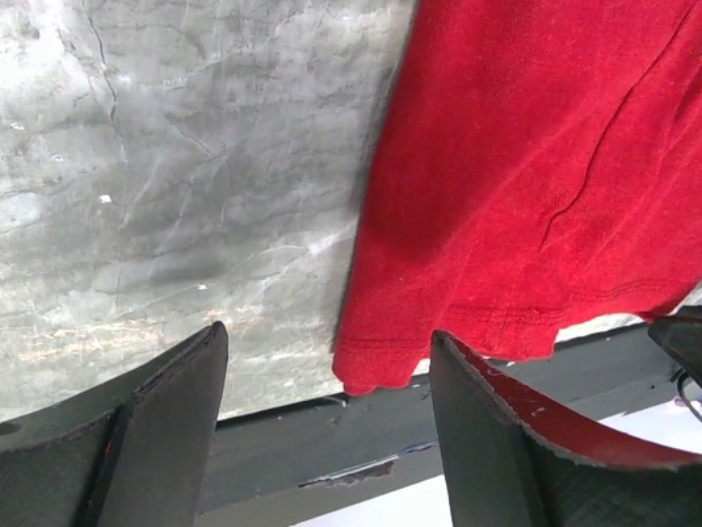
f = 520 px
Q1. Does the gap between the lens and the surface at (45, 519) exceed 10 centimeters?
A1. no

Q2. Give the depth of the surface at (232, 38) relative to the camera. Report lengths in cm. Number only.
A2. 12.3

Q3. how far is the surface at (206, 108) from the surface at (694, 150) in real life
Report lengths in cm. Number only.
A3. 19.4

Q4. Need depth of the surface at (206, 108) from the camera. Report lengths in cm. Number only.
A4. 13.1

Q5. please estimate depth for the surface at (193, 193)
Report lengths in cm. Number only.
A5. 14.5

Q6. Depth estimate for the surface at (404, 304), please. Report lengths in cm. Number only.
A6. 19.2

